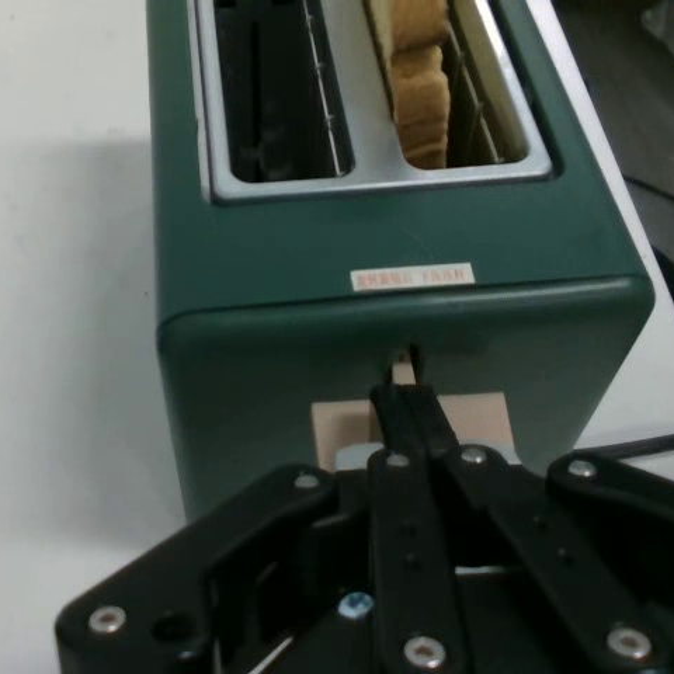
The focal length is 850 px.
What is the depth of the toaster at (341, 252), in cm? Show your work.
Real size ~ 12.2 cm
Edges: (156, 258), (632, 244)
Size in pixels = sqrt((632 - 156)**2 + (258 - 244)**2) = 476 px
Distance from the camera = focal length * real size / size in pixels = 850 * 12.2 / 476 = 21.8 cm
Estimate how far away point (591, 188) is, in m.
0.228
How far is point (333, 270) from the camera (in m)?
0.213
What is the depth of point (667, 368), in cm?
38.5
